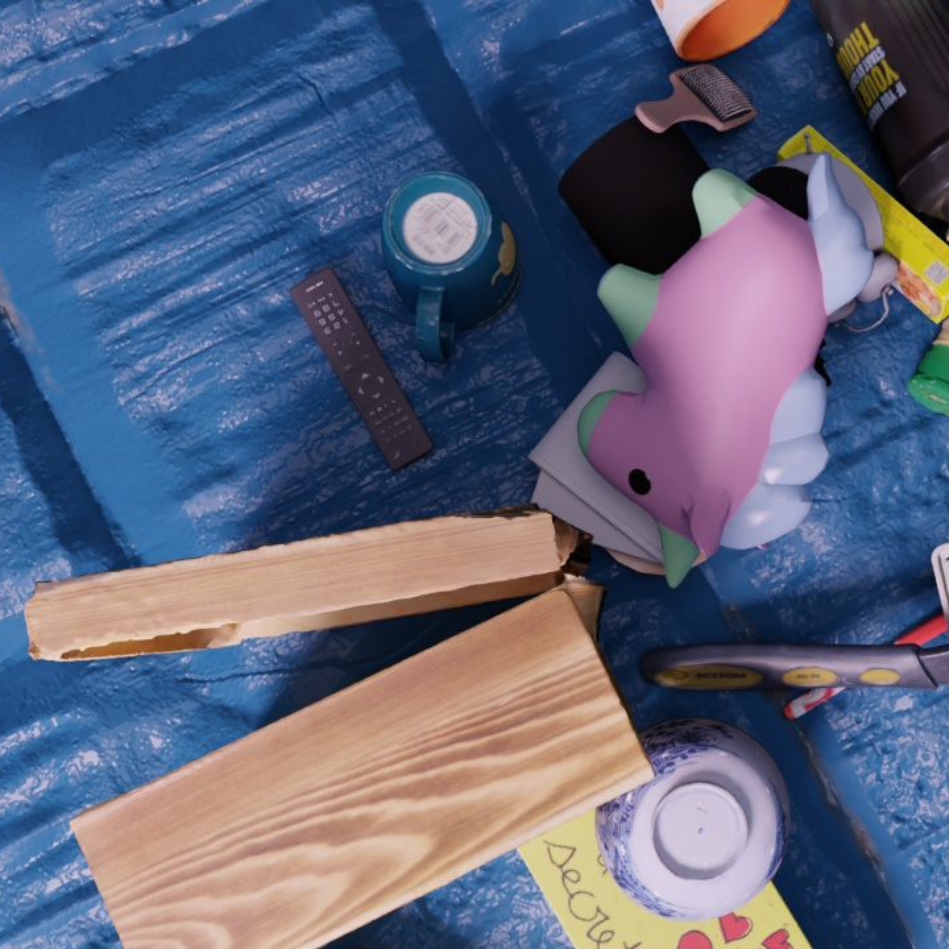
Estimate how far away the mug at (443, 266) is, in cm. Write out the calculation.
Edge pixels: (444, 172), (444, 362)
Physical size across the view ~ 11.7 cm
Apparent size = 362 - 172 = 190 px
Focal length ~ 1210 px
Distance from the camera = focal length * physical size / apparent size = 1210 * 11.7 / 190 = 74.5 cm
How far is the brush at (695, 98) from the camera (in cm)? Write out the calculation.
Edge pixels: (634, 112), (756, 109)
Physical size across the view ~ 7.6 cm
Apparent size = sqrt((756 - 634)**2 + (112 - 109)**2) = 122 px
Distance from the camera = focal length * physical size / apparent size = 1210 * 7.6 / 122 = 75.4 cm
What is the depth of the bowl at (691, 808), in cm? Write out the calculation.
Edge pixels: (691, 718), (691, 922)
Physical size across the view ~ 11.3 cm
Apparent size = 922 - 718 = 204 px
Distance from the camera = focal length * physical size / apparent size = 1210 * 11.3 / 204 = 67.0 cm
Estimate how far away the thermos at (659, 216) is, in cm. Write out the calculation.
Edge pixels: (600, 252), (805, 174)
Physical size across the view ~ 13.7 cm
Apparent size = sqrt((805 - 600)**2 + (252 - 174)**2) = 219 px
Distance from the camera = focal length * physical size / apparent size = 1210 * 13.7 / 219 = 75.7 cm
